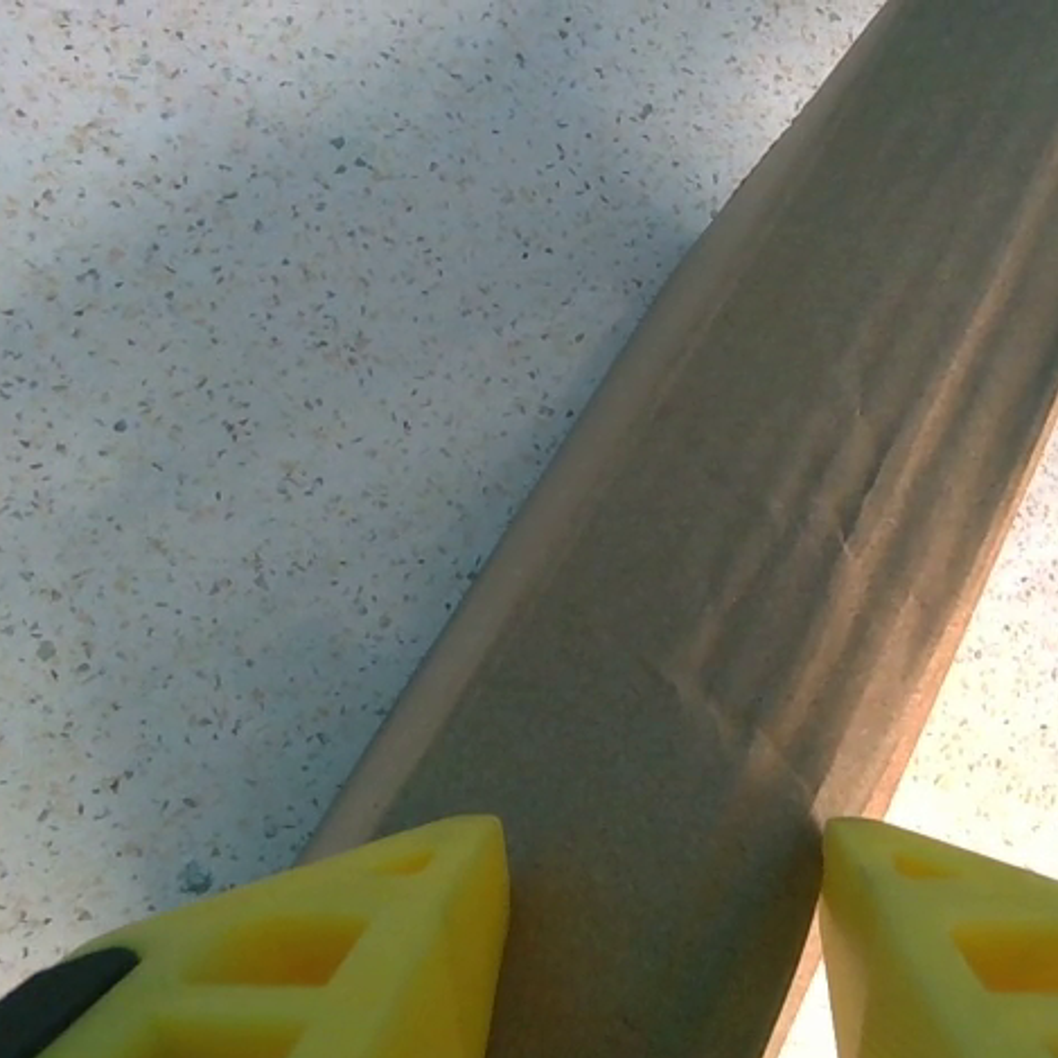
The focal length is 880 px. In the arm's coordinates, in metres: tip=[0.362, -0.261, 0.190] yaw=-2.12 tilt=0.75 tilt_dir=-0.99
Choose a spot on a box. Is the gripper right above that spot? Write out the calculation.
Box: at (829, 519)
Spot straight below the gripper: (638, 853)
Offset right in the image ~ 0.027 m
Offset up in the image ~ 0.041 m
Image right, in the arm's axes = (cos(yaw), sin(yaw)) = (cos(-2.12), sin(-2.12)) = (-0.522, -0.853)
Image up, in the arm's axes = (-sin(yaw), cos(yaw)) = (0.853, -0.522)
Move = offset right * image right + offset up * image up = 0.027 * (-0.522, -0.853) + 0.041 * (0.853, -0.522) = (0.021, -0.044) m
Target = tip + move = (0.362, -0.261) + (0.021, -0.044) = (0.383, -0.305) m
Distance to move = sqrt(0.021**2 + (-0.044)**2) = 0.049 m
Lined up (within 0.02 m)? 0.049 >= 0.02, so no
